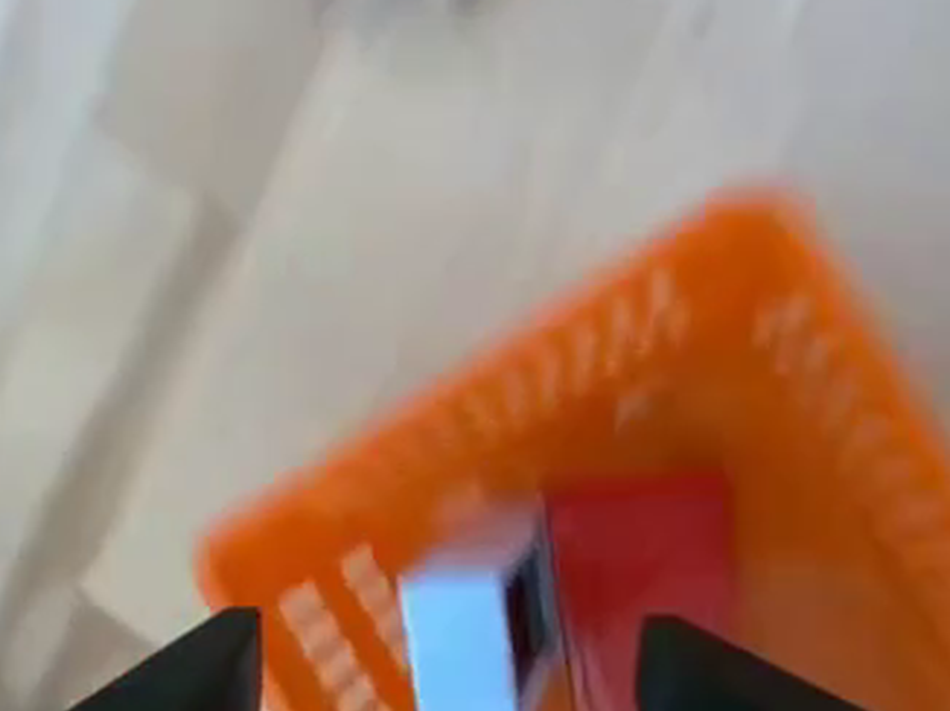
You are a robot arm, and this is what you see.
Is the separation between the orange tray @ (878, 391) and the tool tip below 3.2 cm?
No.
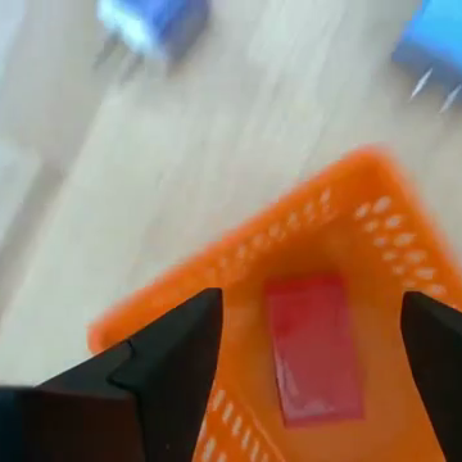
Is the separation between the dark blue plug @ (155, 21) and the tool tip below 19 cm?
Yes.
